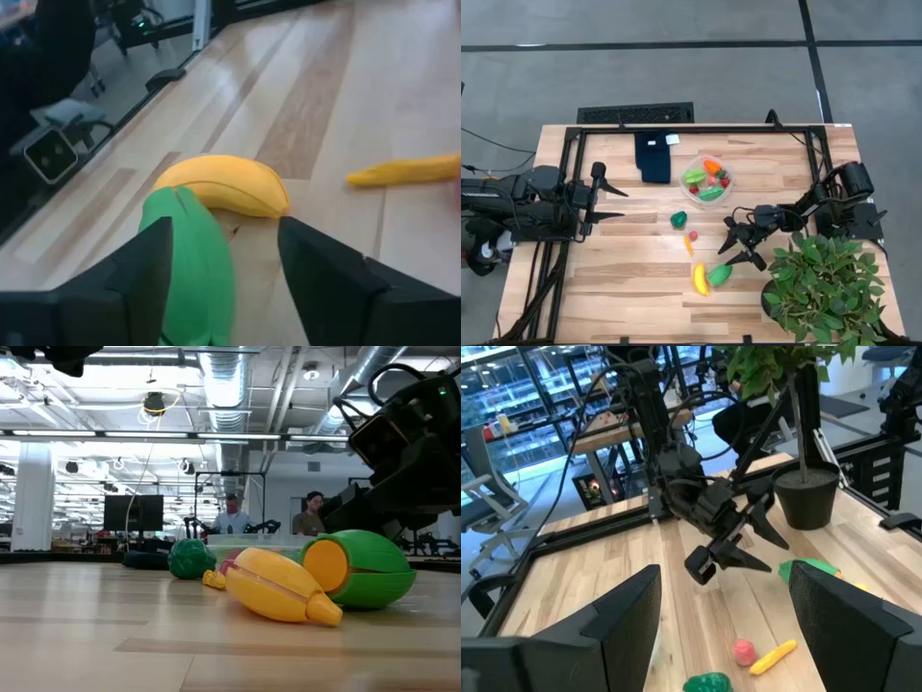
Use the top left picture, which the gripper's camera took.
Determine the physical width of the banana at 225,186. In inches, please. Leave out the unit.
1.3
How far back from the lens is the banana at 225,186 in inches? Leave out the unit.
7.3
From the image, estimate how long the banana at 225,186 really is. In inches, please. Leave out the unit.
3.2
